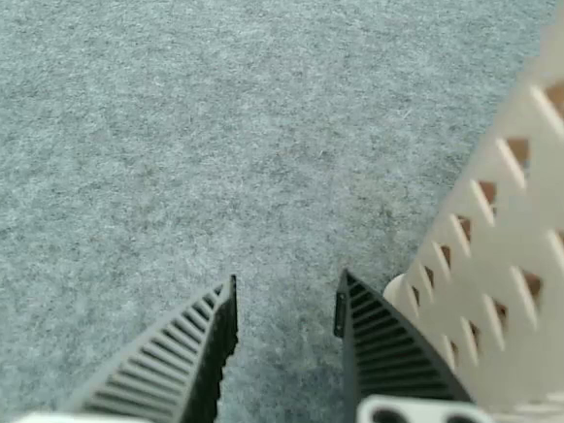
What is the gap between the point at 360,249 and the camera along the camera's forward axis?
0.194m

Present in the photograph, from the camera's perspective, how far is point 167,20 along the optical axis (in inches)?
9.64

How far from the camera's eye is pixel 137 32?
23.8 cm

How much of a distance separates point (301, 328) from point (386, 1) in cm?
20.9

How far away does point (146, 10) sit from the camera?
247mm

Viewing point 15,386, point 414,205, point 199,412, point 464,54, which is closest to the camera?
point 199,412

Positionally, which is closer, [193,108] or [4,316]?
[4,316]

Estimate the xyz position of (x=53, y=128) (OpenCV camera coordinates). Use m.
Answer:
(-0.106, -0.038, 0.201)

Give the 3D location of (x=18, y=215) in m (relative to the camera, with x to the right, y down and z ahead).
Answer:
(-0.109, 0.002, 0.180)

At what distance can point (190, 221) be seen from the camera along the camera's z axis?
0.189m

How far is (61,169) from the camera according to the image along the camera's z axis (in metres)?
0.192

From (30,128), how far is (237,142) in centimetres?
9.5

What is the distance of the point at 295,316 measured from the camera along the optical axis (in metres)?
0.177

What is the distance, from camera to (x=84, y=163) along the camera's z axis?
19.5 centimetres

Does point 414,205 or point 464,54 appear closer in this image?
point 414,205

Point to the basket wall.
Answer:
(509, 260)
